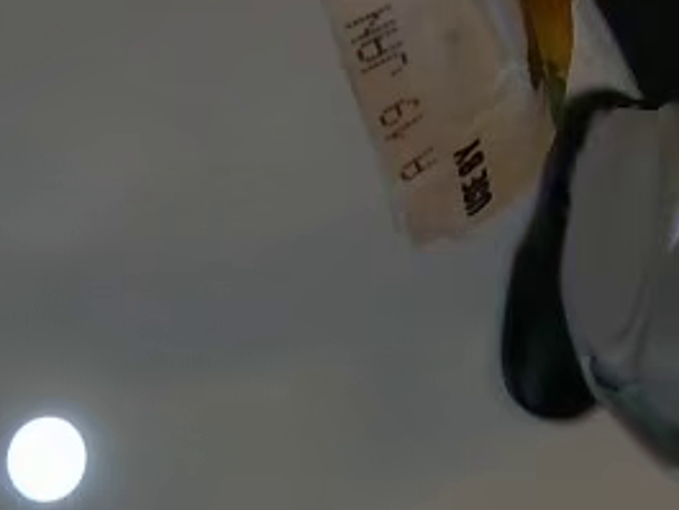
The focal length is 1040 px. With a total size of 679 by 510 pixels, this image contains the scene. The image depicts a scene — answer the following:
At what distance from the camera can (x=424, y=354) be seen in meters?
0.610

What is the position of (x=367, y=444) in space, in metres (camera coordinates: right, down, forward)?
(0.018, 0.107, 0.620)

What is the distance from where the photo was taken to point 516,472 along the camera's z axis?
0.609m

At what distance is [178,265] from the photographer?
0.640m

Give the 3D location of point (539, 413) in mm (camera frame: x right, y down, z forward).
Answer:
(100, 78, 525)

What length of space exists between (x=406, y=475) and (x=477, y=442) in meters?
0.046

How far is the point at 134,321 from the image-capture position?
2.115ft

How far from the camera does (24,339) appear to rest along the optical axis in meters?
0.653

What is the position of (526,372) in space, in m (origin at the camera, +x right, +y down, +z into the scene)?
(0.092, 0.057, 0.513)

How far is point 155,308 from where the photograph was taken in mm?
642

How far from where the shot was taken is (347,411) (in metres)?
0.620

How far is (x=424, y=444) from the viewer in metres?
0.615

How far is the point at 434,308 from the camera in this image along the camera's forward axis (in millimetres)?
608
